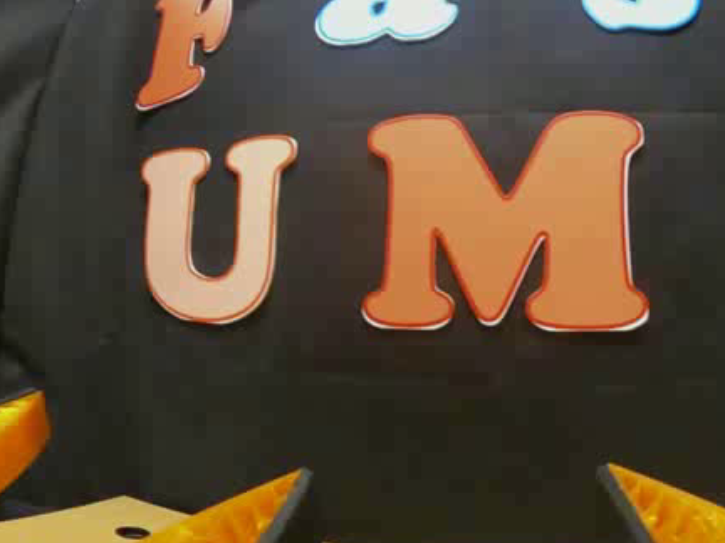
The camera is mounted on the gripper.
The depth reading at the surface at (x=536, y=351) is 570 millimetres.
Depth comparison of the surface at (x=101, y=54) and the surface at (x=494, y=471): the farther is the surface at (x=101, y=54).
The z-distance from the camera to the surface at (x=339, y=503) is 654 millimetres.
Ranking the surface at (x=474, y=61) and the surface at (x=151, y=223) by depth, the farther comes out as the surface at (x=151, y=223).
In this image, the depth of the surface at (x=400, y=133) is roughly 639 millimetres.
